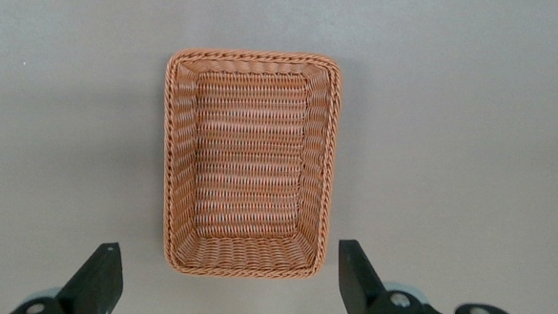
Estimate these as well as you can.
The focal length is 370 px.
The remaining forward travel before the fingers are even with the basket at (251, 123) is 42.0 cm.
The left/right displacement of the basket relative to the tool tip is 0.9 cm right.
